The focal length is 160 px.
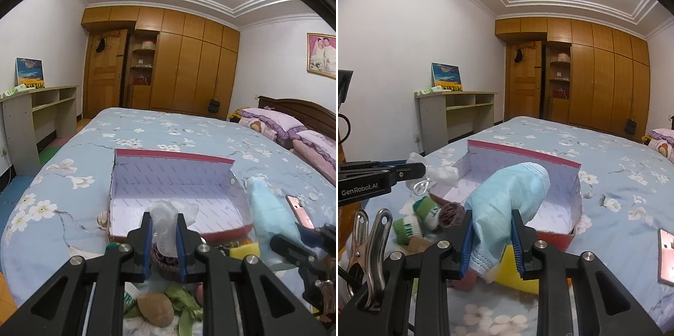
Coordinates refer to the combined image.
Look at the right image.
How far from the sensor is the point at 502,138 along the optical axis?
2.500ft

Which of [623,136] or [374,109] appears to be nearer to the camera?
[374,109]

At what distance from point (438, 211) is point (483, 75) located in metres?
2.73

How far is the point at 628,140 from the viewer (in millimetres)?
1152

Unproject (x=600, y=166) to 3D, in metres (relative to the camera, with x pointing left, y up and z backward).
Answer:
(-0.376, 0.010, -0.556)

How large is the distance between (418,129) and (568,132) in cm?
144.9

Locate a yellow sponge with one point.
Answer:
[510,273]

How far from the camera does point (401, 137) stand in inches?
51.44

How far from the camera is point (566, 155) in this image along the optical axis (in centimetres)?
59.2

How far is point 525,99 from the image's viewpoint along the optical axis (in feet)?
10.42

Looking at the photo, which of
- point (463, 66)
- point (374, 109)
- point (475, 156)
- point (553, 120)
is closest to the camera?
point (475, 156)

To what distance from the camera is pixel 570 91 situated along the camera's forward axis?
2.43 m

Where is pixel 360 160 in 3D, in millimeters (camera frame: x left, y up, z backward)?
(1213, 82, -915)

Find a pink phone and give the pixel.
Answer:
[666,260]

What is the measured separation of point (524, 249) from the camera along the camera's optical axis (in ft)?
0.23

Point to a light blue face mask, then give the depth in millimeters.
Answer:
(508, 196), 124 millimeters

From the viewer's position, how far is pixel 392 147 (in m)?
1.23

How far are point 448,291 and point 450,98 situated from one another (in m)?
1.90

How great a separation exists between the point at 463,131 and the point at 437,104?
0.93 metres

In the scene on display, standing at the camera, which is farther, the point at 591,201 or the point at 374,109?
the point at 374,109
